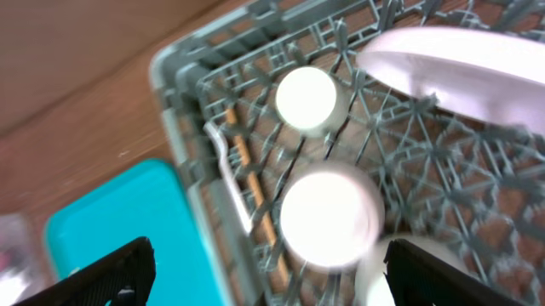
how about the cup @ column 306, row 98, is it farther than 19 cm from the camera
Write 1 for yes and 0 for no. 1
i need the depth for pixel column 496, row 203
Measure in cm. About 30.5 cm
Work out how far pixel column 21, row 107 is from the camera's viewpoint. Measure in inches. About 18.9 in
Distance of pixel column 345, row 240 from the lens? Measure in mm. About 272 mm
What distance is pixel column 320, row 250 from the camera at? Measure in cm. About 28.0 cm
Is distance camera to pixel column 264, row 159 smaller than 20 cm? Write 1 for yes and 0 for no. 0
